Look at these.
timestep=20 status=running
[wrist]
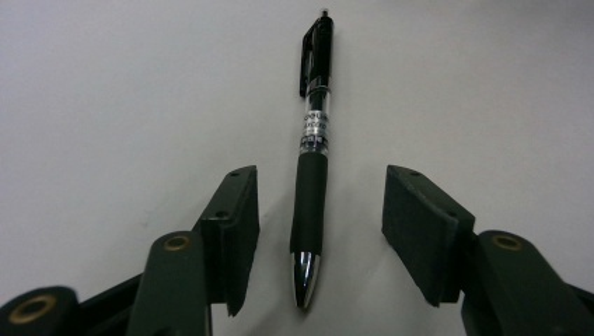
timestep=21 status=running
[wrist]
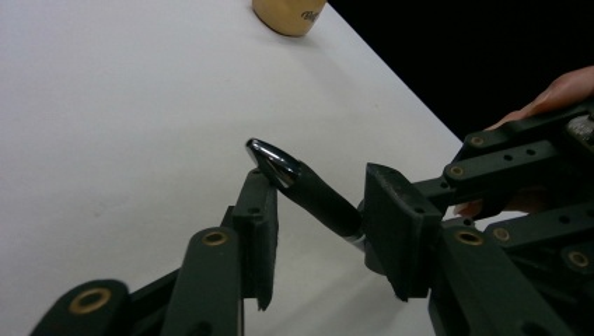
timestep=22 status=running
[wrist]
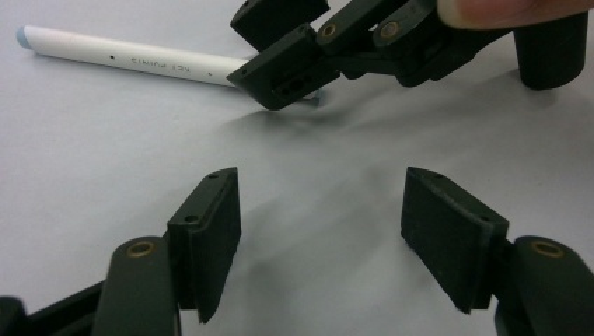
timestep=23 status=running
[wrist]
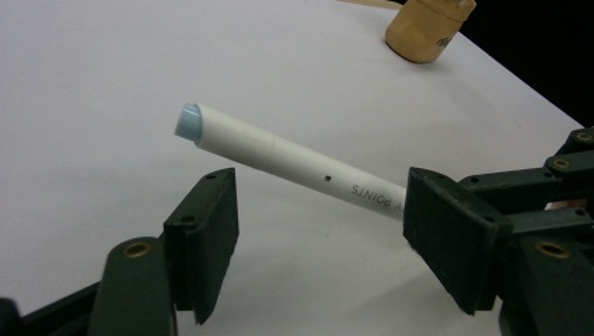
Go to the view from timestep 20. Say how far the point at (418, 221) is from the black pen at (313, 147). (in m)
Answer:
0.054m
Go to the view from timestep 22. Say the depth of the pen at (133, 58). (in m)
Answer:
0.142m
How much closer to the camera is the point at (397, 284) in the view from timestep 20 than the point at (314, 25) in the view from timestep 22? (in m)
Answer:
0.063m
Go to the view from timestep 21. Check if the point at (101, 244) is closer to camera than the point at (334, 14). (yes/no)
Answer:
yes
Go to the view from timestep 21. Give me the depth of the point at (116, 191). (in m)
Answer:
0.147m
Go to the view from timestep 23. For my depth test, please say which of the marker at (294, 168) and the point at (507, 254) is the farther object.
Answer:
the marker at (294, 168)
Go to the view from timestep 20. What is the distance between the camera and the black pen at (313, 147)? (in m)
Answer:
0.120m
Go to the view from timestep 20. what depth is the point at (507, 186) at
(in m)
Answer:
0.120m
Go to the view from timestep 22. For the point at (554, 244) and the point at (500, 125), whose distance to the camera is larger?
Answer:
the point at (500, 125)
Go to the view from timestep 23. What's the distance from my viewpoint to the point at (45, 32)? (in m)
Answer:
0.199m
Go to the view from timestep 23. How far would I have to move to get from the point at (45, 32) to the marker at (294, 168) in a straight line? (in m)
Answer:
0.211m
